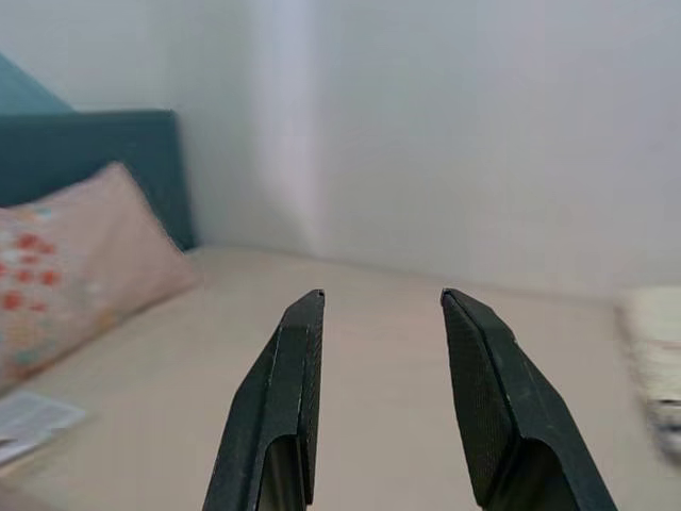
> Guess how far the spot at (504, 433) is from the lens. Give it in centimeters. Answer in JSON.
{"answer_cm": 6.9}
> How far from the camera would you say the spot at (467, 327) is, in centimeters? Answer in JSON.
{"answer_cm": 9.1}
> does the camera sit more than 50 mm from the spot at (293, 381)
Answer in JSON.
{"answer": true}
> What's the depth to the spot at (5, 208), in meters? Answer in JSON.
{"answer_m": 0.873}
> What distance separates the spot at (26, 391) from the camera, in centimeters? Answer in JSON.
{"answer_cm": 81.6}
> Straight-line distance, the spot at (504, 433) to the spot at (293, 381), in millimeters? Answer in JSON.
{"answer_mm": 36}
